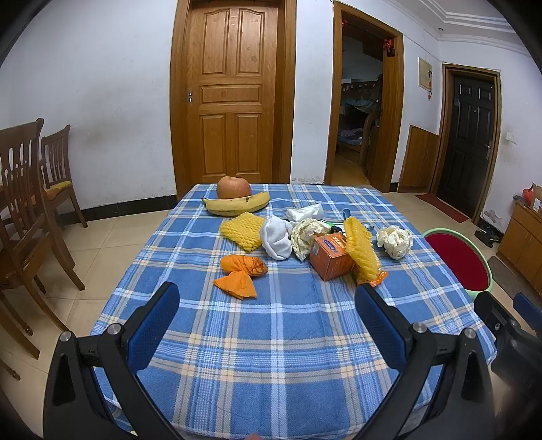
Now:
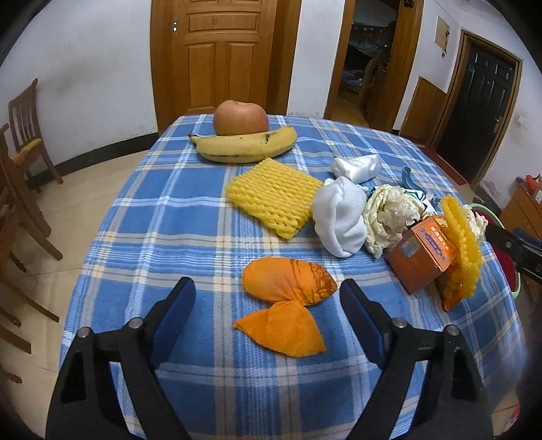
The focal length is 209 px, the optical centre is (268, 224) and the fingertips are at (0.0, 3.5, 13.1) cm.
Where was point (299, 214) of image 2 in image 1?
[256, 238]
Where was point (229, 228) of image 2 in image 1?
[220, 247]
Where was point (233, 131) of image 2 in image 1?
[227, 196]
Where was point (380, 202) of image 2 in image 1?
[300, 227]
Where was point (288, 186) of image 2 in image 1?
[254, 226]
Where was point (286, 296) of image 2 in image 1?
[238, 268]
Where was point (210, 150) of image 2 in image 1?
[213, 207]
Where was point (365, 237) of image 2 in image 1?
[290, 247]
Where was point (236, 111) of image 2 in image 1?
[229, 184]
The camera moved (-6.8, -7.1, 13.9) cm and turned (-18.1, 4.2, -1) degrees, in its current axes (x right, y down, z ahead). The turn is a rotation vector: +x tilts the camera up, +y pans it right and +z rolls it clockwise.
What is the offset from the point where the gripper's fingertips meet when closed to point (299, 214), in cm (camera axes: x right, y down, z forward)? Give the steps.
Match in image 1: (256, 238)
Lens distortion: small
Corrected for the turn = (256, 238) rotated by (18.1, -4.2, 1) degrees = (240, 170)
Disparity in x = 240 - 299 = -59 px
Pixels from centre = 240 - 268 = -28 px
Depth = (focal length · move right - pixels from centre · move ahead) / disparity = (209 · (-6.8) - (-28) · 13.9) / (-59) = (-1421.2 - (-389.2)) / (-59) = -1032 / (-59) = 17.5 cm
Right of the camera = (x - centre x) · depth / focal length = (299 - 268) · 17.5 / 209 = 2.6 cm
Down from the camera = (y - centre y) · depth / focal length = (214 - 224) · 17.5 / 209 = -0.8 cm
From the fingertips = (right, down, depth) - fingertips = (2.6, -0.8, 17.5) - (0.0, 3.5, 13.1) = (2.6, -4.3, 4.4) cm
Between the fingers? no
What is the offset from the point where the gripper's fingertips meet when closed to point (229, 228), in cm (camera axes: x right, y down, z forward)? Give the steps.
Match in image 1: (220, 247)
Lens distortion: small
Corrected for the turn = (220, 247) rotated by (18.1, -4.2, 1) degrees = (203, 179)
Disparity in y = 179 - 228 = -49 px
Pixels from centre = 179 - 224 = -45 px
Depth = (focal length · move down - pixels from centre · move ahead) / disparity = (209 · (-7.1) - (-45) · 13.9) / (-49) = (-1483.9 - (-625.5)) / (-49) = -858.4 / (-49) = 17.5 cm
Right of the camera = (x - centre x) · depth / focal length = (229 - 268) · 17.5 / 209 = -3.3 cm
Down from the camera = (y - centre y) · depth / focal length = (228 - 224) · 17.5 / 209 = 0.3 cm
From the fingertips = (right, down, depth) - fingertips = (-3.3, 0.3, 17.5) - (0.0, 3.5, 13.1) = (-3.3, -3.2, 4.4) cm
Between the fingers? no
